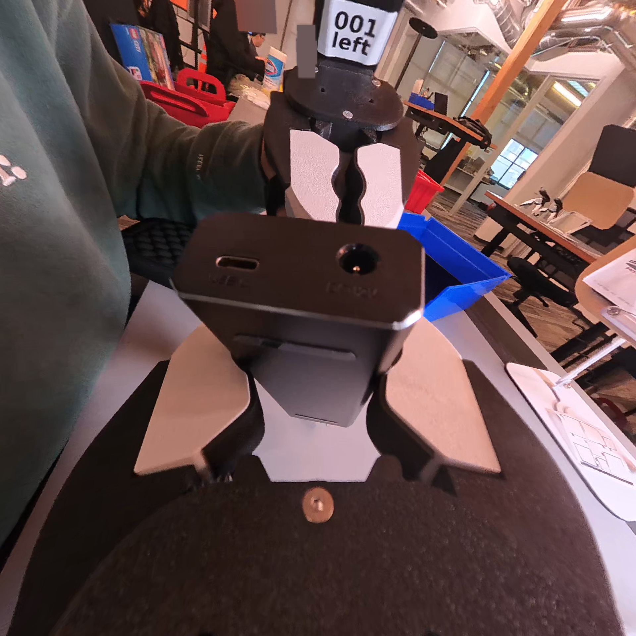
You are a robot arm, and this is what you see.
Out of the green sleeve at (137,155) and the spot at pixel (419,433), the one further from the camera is the green sleeve at (137,155).
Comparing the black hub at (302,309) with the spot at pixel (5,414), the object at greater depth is the spot at pixel (5,414).
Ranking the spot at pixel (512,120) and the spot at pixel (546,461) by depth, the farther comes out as the spot at pixel (512,120).
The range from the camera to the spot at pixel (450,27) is 447.8 centimetres.
